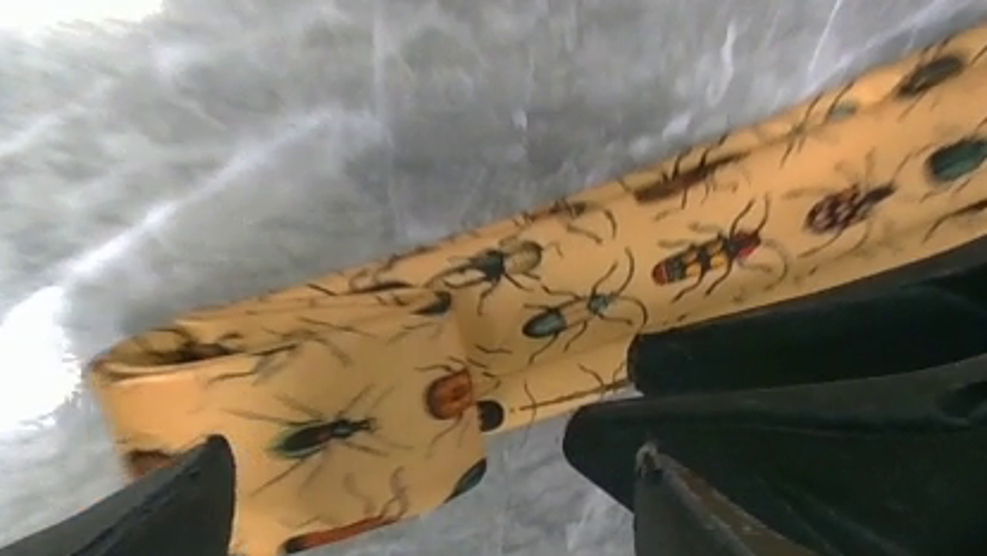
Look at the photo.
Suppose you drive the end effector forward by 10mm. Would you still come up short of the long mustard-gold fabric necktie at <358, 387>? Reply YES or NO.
YES

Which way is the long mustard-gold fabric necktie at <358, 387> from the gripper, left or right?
left

